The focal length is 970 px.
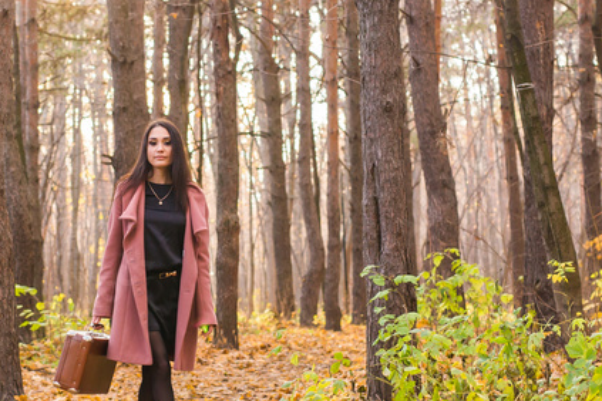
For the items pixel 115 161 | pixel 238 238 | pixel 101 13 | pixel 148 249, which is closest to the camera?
pixel 148 249

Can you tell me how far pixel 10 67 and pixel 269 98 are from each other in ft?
25.1

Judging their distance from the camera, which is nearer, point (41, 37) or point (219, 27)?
point (219, 27)

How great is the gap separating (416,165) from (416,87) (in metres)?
23.2

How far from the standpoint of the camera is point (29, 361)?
9565 millimetres

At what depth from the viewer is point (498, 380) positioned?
16.1ft

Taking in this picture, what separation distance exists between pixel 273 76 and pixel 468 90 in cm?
2096

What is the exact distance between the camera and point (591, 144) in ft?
38.4

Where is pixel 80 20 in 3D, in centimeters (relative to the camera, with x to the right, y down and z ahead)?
(-356, -292, 1521)

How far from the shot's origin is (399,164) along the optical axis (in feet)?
21.5

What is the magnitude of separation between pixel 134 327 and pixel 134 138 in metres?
4.86

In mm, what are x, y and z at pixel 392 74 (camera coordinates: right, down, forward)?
(588, -840, 6557)

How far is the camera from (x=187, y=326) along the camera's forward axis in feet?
18.5

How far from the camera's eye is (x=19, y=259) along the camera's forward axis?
1076cm

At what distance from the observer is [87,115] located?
3499 centimetres

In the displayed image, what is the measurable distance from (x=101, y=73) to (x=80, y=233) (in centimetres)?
1016

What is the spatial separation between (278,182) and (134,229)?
8761mm

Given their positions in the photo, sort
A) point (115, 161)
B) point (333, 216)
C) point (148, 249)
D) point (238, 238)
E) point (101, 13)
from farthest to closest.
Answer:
point (101, 13), point (333, 216), point (238, 238), point (115, 161), point (148, 249)

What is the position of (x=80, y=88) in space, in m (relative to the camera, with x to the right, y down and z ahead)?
(-6.53, -3.31, 27.99)

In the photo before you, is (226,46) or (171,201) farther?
(226,46)

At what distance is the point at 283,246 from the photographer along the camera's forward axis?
15.8 m

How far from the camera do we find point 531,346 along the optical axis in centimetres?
473

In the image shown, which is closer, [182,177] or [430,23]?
[182,177]
